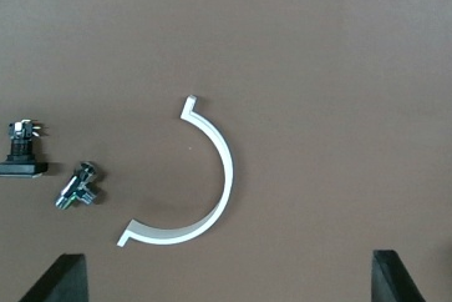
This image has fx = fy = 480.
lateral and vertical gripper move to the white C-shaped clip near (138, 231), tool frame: Left: 13.7 cm / down: 15.1 cm
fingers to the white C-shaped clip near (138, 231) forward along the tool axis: 39.1 cm
